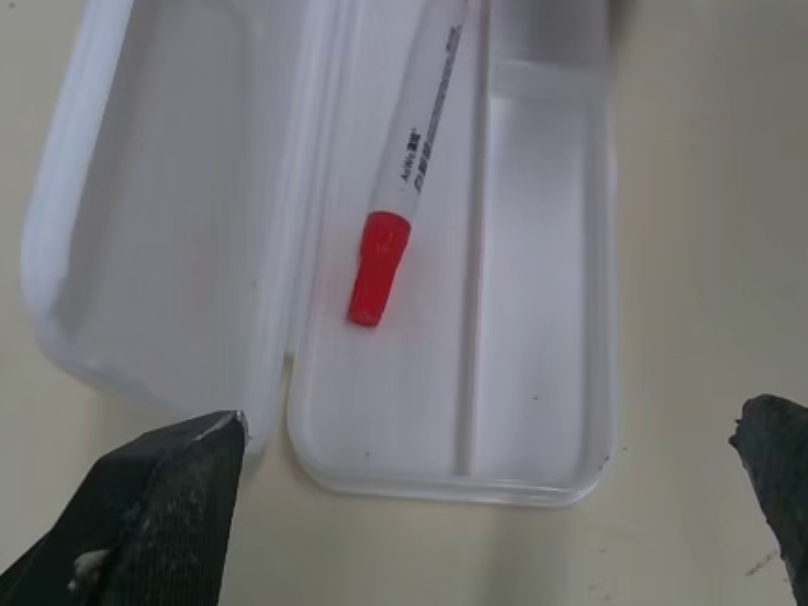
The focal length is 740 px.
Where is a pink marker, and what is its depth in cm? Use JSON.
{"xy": [407, 157], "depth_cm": 21.7}
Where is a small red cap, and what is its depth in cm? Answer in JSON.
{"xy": [387, 232], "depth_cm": 20.8}
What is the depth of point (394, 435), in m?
0.198
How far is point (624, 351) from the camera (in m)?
0.210
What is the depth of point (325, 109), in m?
0.227
